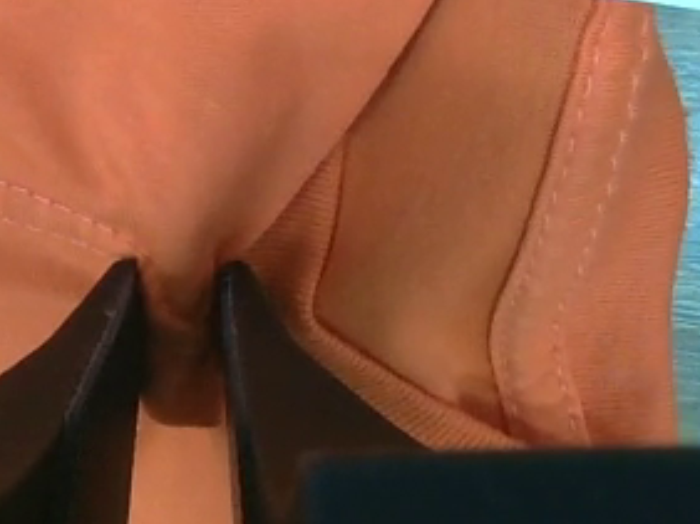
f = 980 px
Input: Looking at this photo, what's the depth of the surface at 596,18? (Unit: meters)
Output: 0.129 meters
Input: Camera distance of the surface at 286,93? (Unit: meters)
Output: 0.133 meters
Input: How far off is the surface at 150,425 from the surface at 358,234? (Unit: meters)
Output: 0.049 meters
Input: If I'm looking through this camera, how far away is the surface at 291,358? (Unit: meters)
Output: 0.106 meters
